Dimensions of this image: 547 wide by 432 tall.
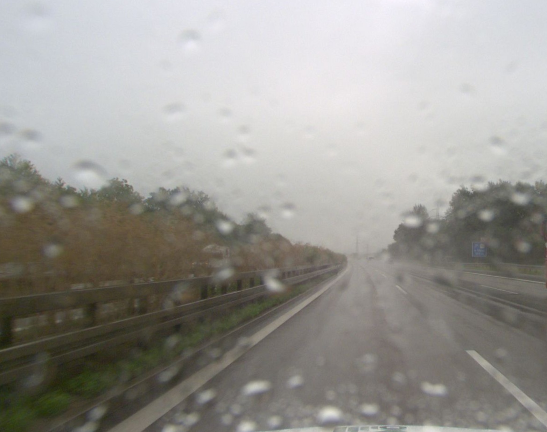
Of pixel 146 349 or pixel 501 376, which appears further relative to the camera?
pixel 146 349

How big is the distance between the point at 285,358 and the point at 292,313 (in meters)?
5.63

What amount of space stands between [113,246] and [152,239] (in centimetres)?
193

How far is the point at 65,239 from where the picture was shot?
22.8 ft

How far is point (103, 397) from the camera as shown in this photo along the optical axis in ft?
17.0

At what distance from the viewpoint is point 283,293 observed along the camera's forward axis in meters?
15.3

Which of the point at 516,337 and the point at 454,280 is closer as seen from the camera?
the point at 516,337

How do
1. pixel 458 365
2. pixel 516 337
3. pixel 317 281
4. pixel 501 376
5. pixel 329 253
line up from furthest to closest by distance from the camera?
pixel 329 253 > pixel 317 281 > pixel 516 337 > pixel 458 365 > pixel 501 376

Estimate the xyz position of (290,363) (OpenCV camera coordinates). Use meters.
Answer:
(0.27, 2.11, 6.51)

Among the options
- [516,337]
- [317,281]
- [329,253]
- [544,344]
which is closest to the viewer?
[544,344]

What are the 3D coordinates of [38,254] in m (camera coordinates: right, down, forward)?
(-2.52, 0.45, 5.65)

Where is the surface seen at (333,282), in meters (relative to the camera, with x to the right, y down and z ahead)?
(3.96, 4.22, 28.60)

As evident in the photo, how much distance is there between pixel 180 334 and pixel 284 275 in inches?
566

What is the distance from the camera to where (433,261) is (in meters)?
60.4

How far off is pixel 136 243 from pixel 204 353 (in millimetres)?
2207

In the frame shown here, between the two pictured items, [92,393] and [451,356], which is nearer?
[92,393]

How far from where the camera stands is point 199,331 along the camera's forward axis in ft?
26.0

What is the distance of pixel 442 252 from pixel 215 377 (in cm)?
5885

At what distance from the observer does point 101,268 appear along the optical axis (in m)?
8.20

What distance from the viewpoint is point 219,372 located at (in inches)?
252

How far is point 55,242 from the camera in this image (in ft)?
22.1

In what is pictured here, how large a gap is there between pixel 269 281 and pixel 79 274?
11.0 meters

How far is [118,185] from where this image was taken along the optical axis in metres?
85.6
